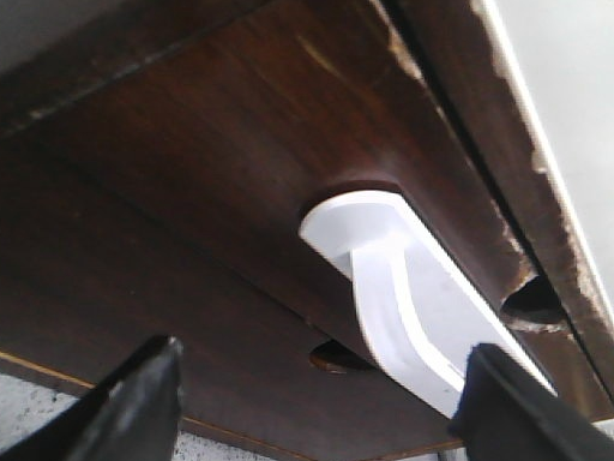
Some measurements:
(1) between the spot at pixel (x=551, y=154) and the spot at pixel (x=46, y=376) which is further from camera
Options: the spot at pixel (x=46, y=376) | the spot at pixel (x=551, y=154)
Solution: the spot at pixel (x=46, y=376)
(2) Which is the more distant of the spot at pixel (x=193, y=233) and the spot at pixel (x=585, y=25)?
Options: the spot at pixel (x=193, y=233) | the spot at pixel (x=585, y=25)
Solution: the spot at pixel (x=193, y=233)
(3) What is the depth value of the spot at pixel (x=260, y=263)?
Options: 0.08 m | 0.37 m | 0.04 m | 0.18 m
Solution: 0.18 m
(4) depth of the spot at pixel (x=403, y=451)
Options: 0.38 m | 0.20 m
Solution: 0.38 m
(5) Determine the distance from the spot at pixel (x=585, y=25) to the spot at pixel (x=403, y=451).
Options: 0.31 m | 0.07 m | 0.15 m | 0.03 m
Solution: 0.31 m
